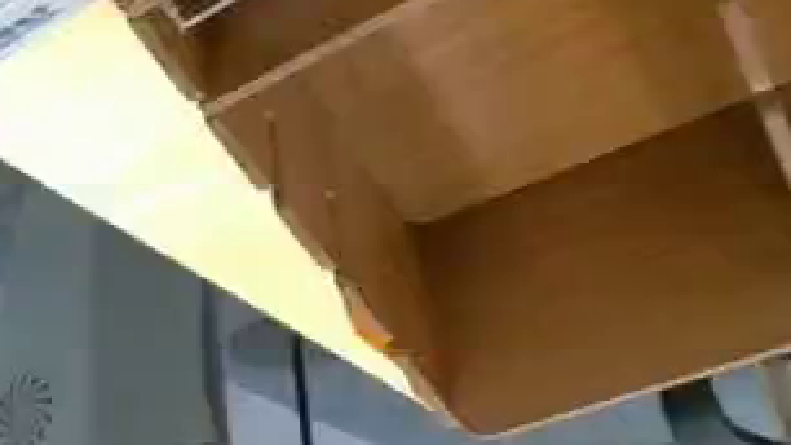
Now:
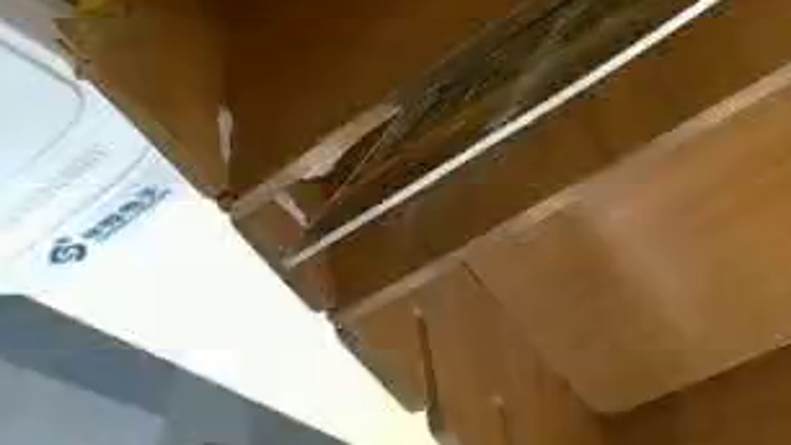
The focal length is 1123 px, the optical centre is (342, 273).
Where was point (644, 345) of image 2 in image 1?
[449, 165]
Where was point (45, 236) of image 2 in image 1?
out of view
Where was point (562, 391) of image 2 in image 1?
[381, 197]
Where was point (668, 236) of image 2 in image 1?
[472, 73]
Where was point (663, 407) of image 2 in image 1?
[461, 219]
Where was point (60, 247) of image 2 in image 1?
out of view
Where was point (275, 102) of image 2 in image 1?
out of view
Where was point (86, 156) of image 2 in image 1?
out of view
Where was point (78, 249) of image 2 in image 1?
out of view
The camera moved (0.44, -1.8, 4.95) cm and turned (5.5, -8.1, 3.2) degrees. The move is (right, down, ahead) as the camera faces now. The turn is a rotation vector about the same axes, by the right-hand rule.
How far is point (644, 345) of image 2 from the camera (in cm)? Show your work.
Same point in image 1: (449, 165)
Lens distortion: small
Without the rotation = (449, 165) rotated by (-5.5, 8.1, -3.2) degrees = (608, 262)
Shift in y = 262 − 345 = -83 px
Pixels from centre = 262 − 273 = -11 px
Depth = (focal length × move down − pixels from centre × move ahead) ÷ shift = (1123 × (-1.8) − (-11) × 4.95) ÷ (-83) = (-2021.4 − (-54.45)) ÷ (-83) = -1966.95 ÷ (-83) = 23.7 cm
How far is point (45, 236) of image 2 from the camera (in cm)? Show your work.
Same point in image 1: out of view, so can't triangulate
Depth by eye ≈ 25.2 cm
